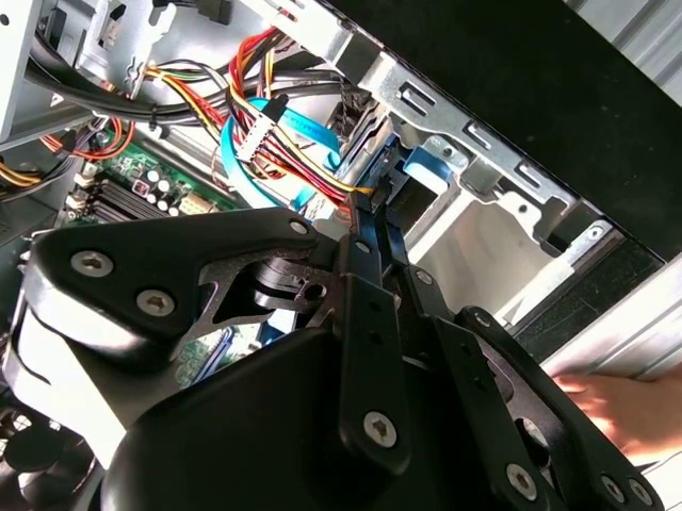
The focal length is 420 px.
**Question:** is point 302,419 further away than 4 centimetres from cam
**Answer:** yes

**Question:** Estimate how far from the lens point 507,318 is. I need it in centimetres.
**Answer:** 16.7 centimetres

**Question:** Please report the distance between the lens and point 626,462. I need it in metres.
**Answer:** 0.090 metres

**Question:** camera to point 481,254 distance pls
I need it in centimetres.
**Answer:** 24.7 centimetres

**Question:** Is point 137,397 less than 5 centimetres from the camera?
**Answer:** no

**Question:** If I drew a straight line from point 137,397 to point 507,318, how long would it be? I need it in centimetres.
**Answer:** 14.0 centimetres

